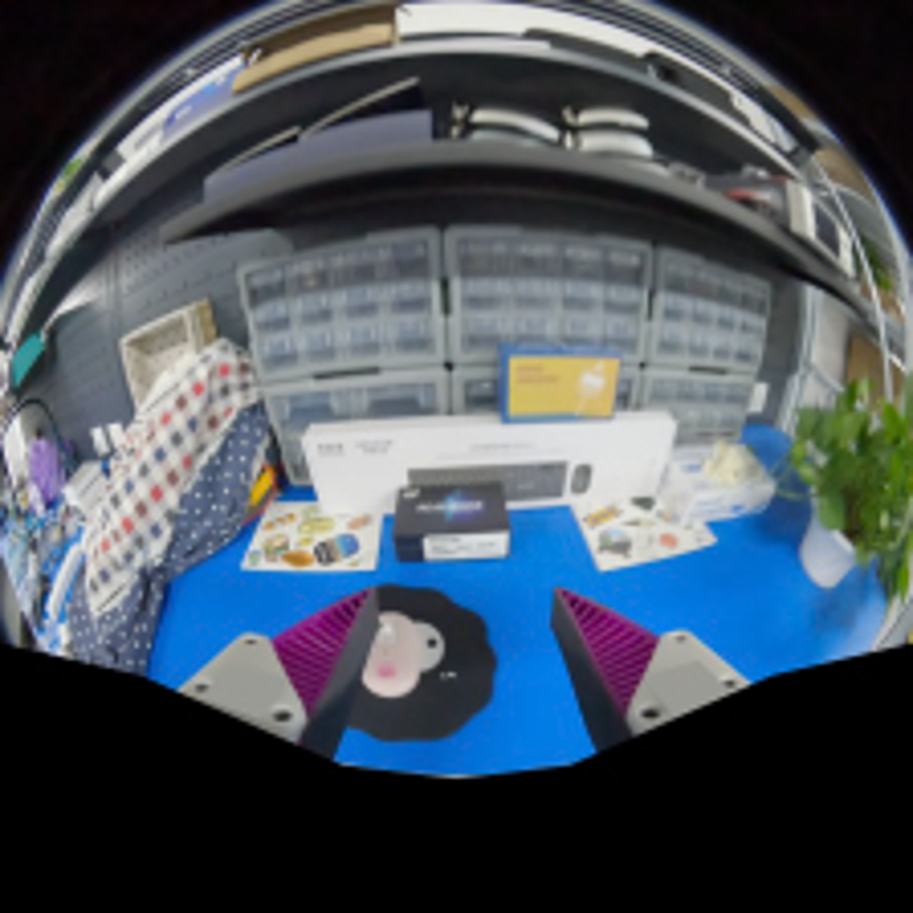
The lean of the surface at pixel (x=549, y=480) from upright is 1 degree.
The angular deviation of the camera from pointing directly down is 57 degrees.
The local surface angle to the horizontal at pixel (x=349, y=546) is 1 degree.
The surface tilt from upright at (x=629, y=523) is 89 degrees.
